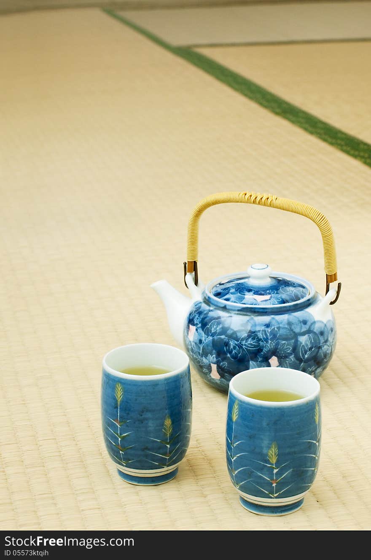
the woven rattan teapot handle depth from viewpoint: 94.4 cm.
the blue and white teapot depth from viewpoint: 93.9 cm.
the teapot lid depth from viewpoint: 95.4 cm.
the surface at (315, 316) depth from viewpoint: 94.8 cm.
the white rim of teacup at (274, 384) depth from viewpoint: 83.0 cm.
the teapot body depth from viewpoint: 93.3 cm.
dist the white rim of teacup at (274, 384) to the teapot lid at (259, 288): 14.1 cm.
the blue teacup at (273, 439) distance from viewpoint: 78.7 cm.
